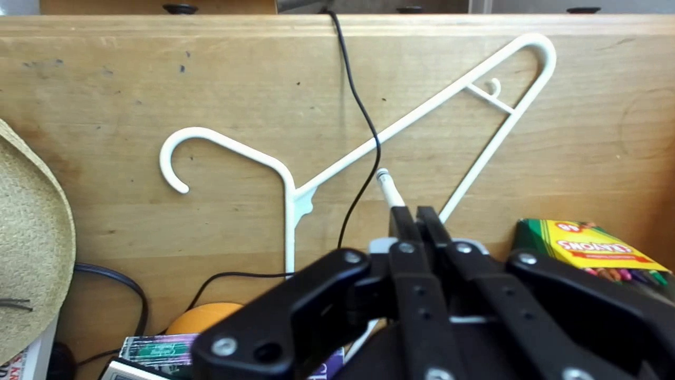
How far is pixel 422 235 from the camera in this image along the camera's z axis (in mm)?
148

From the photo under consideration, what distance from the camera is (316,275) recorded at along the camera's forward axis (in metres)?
0.11

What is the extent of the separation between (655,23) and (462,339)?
35.6 cm

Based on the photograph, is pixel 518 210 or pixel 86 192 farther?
pixel 518 210

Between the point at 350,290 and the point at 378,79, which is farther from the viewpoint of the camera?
the point at 378,79

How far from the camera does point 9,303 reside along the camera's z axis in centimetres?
30.3

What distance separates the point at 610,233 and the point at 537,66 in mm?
185

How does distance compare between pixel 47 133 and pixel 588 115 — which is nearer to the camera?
pixel 47 133

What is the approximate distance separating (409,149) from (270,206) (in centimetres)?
12.8

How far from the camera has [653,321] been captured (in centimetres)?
9.3

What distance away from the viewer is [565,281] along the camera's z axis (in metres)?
0.11

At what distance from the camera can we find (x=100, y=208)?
32.0 centimetres

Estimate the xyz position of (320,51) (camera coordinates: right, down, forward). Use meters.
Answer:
(-0.015, -0.105, 0.292)

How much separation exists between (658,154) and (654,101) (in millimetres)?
51

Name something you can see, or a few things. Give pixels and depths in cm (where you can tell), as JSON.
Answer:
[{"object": "box", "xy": [596, 248], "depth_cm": 31.0}, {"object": "thin black cable", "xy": [364, 110]}, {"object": "white crayon", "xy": [391, 190]}]

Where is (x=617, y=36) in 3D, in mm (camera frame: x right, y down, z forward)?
(221, -124, 309)

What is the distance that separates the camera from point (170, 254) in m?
0.34

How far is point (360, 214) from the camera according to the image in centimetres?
34.3
